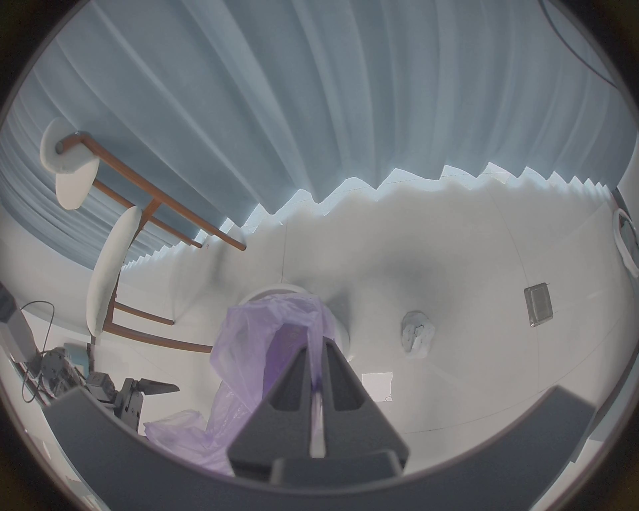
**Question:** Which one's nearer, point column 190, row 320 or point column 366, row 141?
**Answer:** It's point column 366, row 141.

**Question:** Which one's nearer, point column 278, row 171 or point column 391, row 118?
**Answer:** It's point column 391, row 118.

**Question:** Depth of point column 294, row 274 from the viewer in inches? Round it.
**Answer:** I'd say 23 inches.

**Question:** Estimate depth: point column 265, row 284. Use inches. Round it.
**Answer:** Close to 24 inches.

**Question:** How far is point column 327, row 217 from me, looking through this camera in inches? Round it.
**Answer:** Somewhere near 25 inches.

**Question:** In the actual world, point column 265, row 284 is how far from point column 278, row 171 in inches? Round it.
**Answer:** Just about 16 inches.

